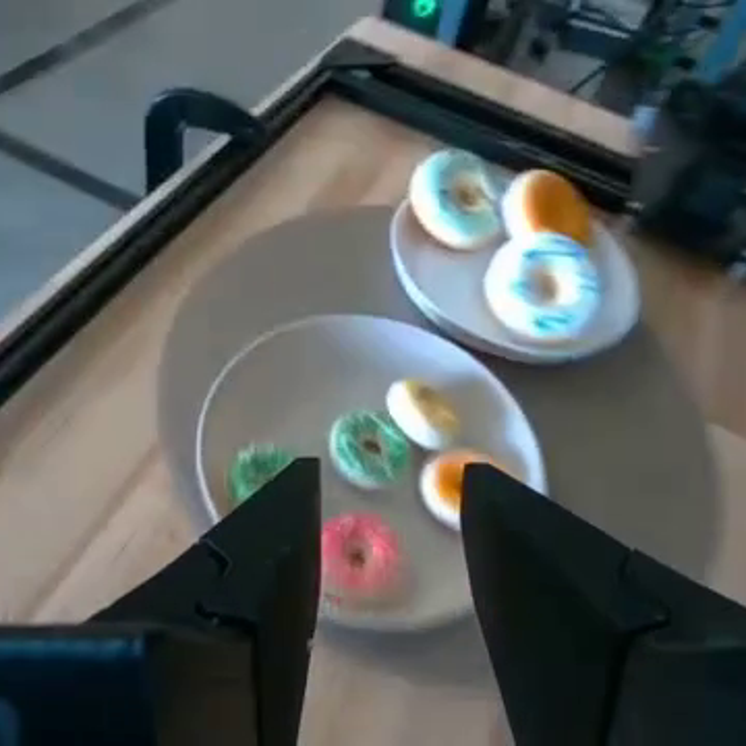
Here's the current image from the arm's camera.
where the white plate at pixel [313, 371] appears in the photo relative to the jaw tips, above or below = above
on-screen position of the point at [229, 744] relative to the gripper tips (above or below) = below
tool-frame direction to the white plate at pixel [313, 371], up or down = down
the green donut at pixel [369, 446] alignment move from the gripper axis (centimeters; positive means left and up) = (-0.3, -11.5)
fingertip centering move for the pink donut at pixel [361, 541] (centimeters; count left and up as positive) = (0.2, -14.5)
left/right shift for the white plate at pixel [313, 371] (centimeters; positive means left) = 3.1
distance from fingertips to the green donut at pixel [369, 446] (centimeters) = 28.2
